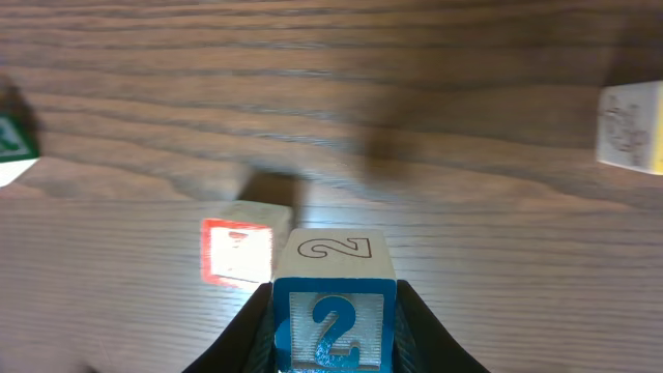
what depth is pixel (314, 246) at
9.4 cm.
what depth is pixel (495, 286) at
15.6 cm.
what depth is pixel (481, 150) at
14.5 cm.
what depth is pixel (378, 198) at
15.7 cm.
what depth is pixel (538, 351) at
15.9 cm.
